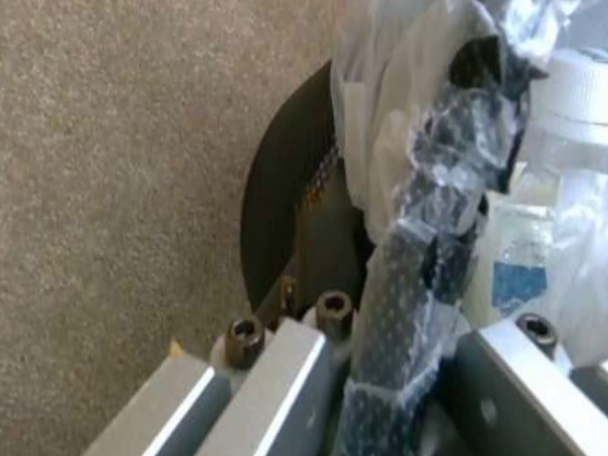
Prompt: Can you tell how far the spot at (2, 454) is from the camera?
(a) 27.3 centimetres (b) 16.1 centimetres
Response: (a) 27.3 centimetres

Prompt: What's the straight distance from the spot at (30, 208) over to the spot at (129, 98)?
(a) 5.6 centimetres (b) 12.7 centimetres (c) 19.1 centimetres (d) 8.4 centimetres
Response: (d) 8.4 centimetres

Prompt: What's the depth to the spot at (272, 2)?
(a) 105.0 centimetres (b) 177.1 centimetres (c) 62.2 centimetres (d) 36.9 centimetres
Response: (d) 36.9 centimetres

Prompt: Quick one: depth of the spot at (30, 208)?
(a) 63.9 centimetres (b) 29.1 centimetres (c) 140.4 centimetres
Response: (b) 29.1 centimetres

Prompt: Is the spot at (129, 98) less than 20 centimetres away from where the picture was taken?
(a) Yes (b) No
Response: (b) No

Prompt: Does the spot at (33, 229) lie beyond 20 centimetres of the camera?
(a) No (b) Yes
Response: (b) Yes

